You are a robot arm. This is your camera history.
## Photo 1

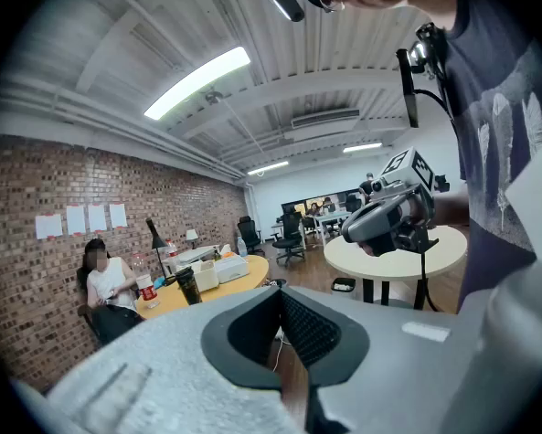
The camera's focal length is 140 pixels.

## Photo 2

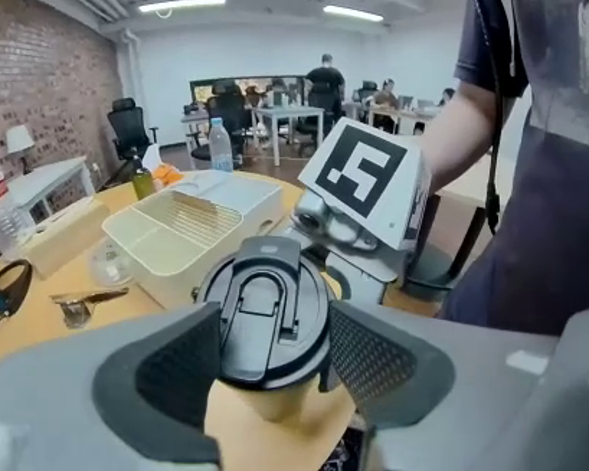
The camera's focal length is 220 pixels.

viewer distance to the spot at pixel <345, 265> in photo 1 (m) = 0.6
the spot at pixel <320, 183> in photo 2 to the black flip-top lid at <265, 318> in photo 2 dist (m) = 0.1
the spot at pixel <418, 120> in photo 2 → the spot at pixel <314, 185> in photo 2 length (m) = 3.0
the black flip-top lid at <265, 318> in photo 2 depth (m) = 0.1
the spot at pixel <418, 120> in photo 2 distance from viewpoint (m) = 2.3
